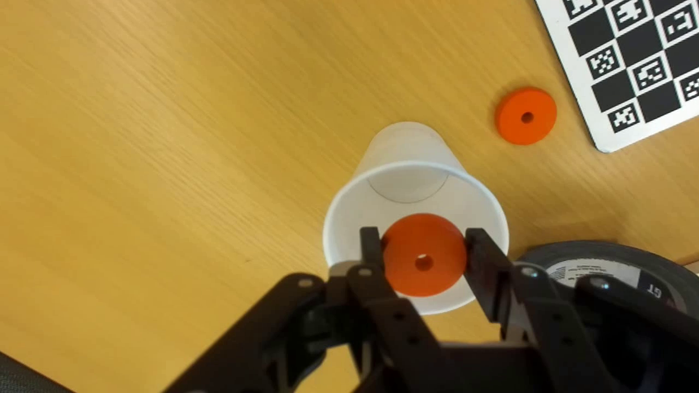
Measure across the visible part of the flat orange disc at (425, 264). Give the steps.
Actual size ~ 3.5 cm
Edge pixels: (421, 213), (428, 296)
Size in pixels = sqrt((428 - 421)**2 + (296 - 213)**2) = 83 px
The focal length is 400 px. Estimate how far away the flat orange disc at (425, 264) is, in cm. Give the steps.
Distance = focal length * actual size / size in pixels = 400 * 3.5 / 83 = 16.9 cm
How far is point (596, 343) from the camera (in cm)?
11.8
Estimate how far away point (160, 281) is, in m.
0.368
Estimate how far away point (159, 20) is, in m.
0.261
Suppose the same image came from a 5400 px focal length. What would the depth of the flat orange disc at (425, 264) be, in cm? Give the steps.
Distance = focal length * actual size / size in pixels = 5400 * 3.5 / 83 = 227.7 cm
